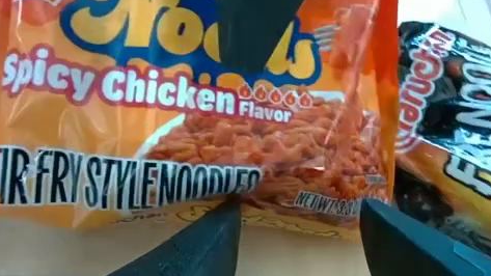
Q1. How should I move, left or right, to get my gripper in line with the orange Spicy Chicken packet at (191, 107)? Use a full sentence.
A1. Relative to the end effector, the orange Spicy Chicken packet at (191, 107) falls on the left.

